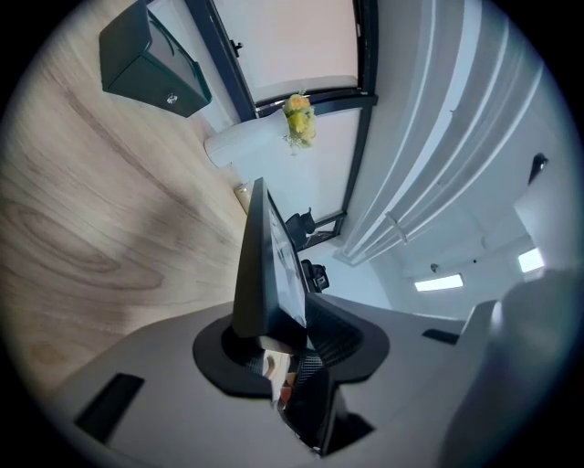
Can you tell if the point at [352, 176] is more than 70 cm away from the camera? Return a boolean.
True

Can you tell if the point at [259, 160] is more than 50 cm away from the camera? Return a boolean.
True

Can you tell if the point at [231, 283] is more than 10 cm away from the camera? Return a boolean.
True

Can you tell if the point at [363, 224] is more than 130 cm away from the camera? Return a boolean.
True

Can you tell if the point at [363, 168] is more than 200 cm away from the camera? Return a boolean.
False

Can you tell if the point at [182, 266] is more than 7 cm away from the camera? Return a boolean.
True

